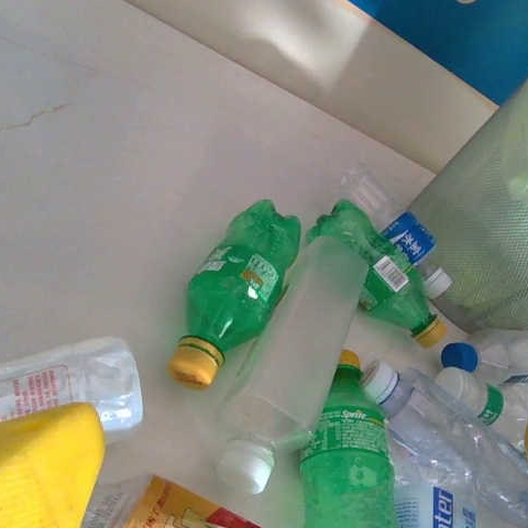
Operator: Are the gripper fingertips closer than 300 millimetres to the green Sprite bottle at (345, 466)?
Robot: yes
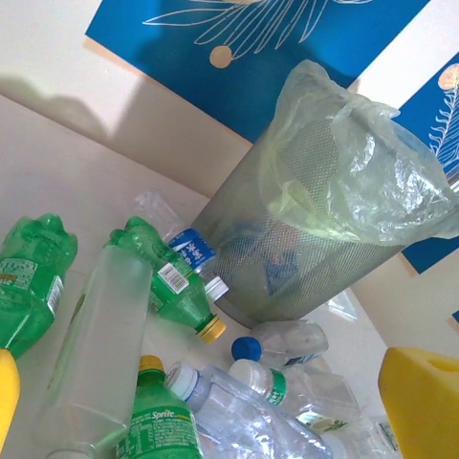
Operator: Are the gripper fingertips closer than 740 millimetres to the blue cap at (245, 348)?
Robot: yes
